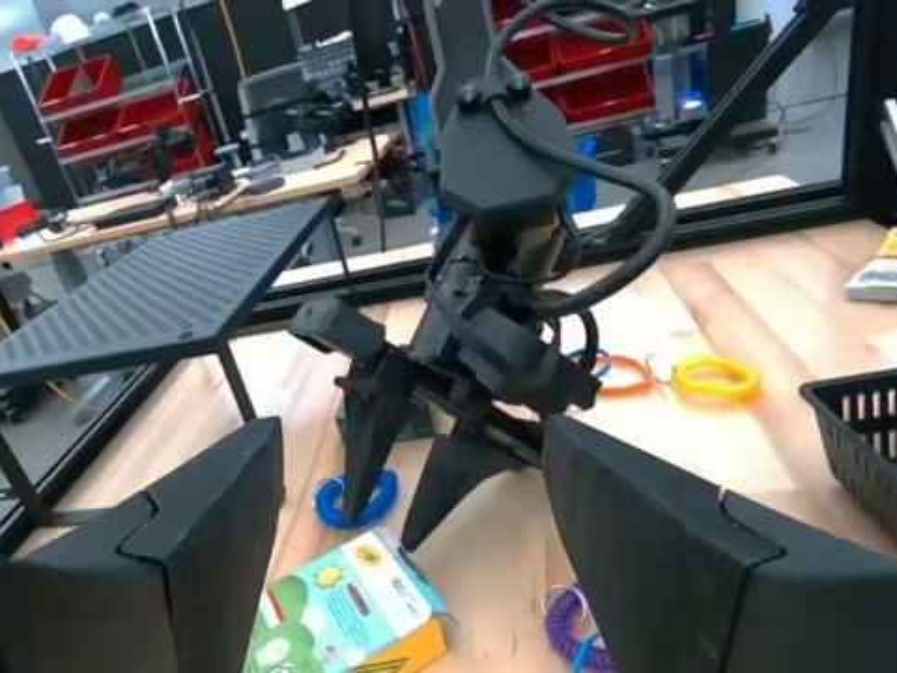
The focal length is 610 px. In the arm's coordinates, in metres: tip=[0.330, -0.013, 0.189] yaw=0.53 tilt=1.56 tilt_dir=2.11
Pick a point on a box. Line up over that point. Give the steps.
Box: pixel (350, 610)
Where the gripper would land: below the picture
Offset right in the picture ≈ -0.060 m
Offset up in the picture ≈ 0.133 m
Picture right, in the arm's axes = (cos(yaw), sin(yaw)) = (cos(0.53), sin(0.53)) = (0.863, 0.506)
Picture up, in the arm's axes = (-sin(yaw), cos(yaw)) = (-0.506, 0.863)
Move = offset right × picture right + offset up × picture up = -0.060 × (0.863, 0.506) + 0.133 × (-0.506, 0.863) = (-0.119, 0.084) m
Target = tip + move = (0.330, -0.013) + (-0.119, 0.084) = (0.211, 0.071) m
Length of the move = √((-0.119)² + 0.084²) = 0.146 m
Lined up before the move (within 0.02 m)? 0.146 ≥ 0.02, so no
